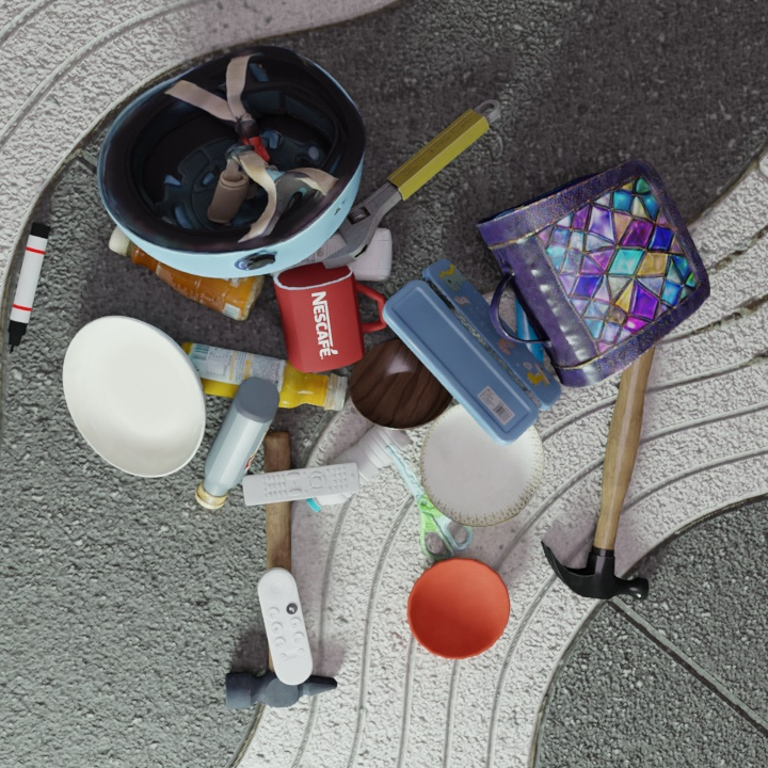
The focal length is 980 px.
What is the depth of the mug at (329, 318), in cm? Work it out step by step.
Edges: (276, 300), (386, 300)
Physical size across the line of sight: about 11.9 cm
Size in the image = 386 - 276 = 110 px
Distance = focal length * physical size / size in the image = 980 * 11.9 / 110 = 106.0 cm
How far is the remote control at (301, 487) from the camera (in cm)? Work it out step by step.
Edges: (242, 490), (359, 478)
Physical size across the line of sight: about 13.0 cm
Size in the image = sqrt((359 - 242)^2 + (490 - 478)^2) = 118 px
Distance = focal length * physical size / size in the image = 980 * 13.0 / 118 = 108.0 cm
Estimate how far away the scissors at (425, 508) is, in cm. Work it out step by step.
Edges: (385, 447), (471, 541)
Physical size across the line of sight: about 14.7 cm
Size in the image = sqrt((471 - 385)^2 + (541 - 447)^2) = 127 px
Distance = focal length * physical size / size in the image = 980 * 14.7 / 127 = 113.4 cm
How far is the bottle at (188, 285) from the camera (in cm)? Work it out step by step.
Edges: (108, 247), (257, 298)
Physical size across the line of sight: about 17.1 cm
Size in the image = sqrt((257 - 108)^2 + (298 - 247)^2) = 157 px
Distance = focal length * physical size / size in the image = 980 * 17.1 / 157 = 106.7 cm
